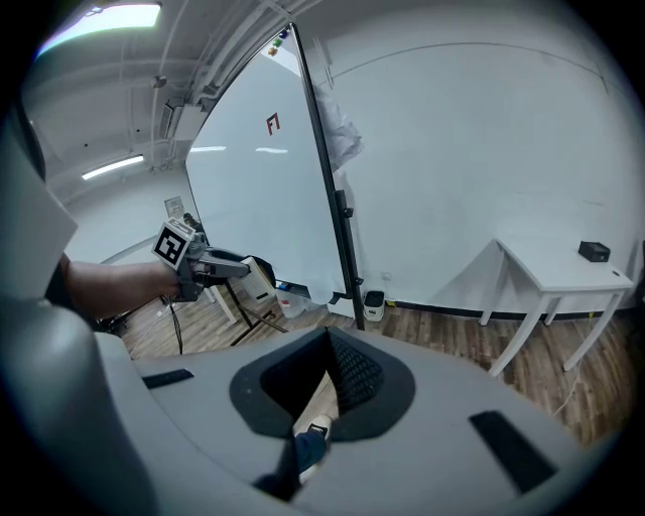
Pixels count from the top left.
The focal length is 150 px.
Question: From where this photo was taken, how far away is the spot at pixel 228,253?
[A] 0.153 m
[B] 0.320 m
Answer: [B]

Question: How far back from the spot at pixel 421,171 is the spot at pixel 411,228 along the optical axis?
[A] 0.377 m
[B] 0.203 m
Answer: [B]

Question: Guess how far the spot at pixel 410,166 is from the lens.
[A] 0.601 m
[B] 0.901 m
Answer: [B]

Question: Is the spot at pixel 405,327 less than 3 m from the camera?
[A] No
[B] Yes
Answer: [B]

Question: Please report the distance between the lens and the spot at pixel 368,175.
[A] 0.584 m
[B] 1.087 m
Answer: [B]

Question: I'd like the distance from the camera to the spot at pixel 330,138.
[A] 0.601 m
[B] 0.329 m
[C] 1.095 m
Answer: [B]

